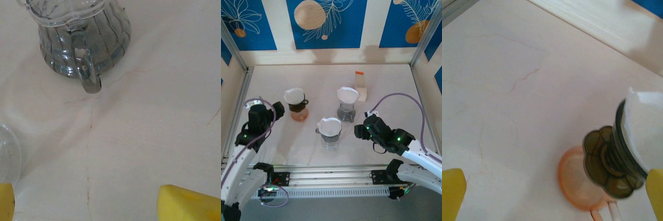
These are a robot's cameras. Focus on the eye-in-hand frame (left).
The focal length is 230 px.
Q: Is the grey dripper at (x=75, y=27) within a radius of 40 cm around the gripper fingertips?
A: yes
